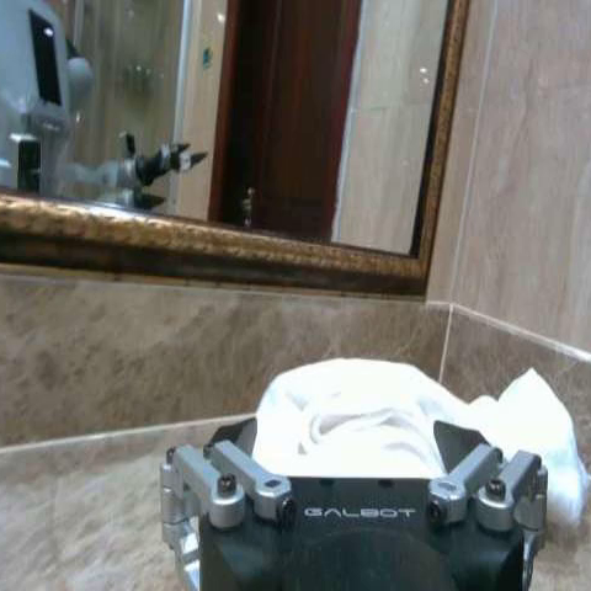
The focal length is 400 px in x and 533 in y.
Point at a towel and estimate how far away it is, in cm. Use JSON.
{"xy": [408, 419], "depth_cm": 38.2}
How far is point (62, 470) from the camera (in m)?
0.347
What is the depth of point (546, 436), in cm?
41.8
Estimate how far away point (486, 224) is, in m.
0.680
